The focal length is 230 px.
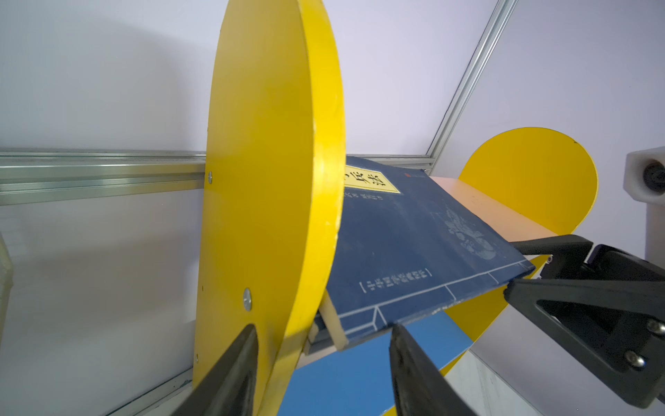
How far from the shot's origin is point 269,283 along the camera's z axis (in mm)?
96

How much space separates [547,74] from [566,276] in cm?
53.9

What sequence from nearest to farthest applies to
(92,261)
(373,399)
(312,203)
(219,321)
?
(312,203) → (219,321) → (92,261) → (373,399)

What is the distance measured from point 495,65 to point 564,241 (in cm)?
56.2

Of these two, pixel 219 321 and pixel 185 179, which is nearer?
pixel 219 321

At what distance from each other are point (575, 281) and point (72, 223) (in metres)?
0.402

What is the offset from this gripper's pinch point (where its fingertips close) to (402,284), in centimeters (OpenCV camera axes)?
(3.7, -1.6, 1.6)

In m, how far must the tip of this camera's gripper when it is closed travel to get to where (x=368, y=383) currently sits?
0.351

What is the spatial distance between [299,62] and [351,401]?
40.9 cm

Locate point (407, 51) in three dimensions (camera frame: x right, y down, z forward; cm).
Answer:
(14.6, -25.8, 42.0)

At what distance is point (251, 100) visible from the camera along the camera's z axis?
0.113 metres

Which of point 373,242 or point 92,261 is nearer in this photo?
point 373,242

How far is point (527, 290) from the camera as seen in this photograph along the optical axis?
6.04 inches

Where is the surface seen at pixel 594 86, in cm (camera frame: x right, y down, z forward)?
(54.4, -22.3, 47.2)

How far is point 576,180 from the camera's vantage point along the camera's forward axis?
0.363 m

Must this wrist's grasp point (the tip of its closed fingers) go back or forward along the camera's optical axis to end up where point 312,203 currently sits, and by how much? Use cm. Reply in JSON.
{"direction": "back", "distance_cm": 2.5}

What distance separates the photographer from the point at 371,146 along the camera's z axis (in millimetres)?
491

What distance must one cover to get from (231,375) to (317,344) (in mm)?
38

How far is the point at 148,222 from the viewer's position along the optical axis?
10.41 inches

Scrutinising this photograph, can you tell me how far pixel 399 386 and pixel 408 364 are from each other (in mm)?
16

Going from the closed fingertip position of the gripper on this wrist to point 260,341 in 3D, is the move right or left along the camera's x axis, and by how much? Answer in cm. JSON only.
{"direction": "left", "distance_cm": 2.9}

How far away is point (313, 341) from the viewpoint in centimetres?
9.2

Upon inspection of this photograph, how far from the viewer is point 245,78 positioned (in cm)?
12.0

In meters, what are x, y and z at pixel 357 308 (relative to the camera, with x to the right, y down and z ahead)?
(0.012, 0.037, 0.090)

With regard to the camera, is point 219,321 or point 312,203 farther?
point 219,321

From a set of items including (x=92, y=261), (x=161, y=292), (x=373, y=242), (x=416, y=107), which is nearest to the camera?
(x=373, y=242)

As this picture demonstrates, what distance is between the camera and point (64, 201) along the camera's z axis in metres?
0.208
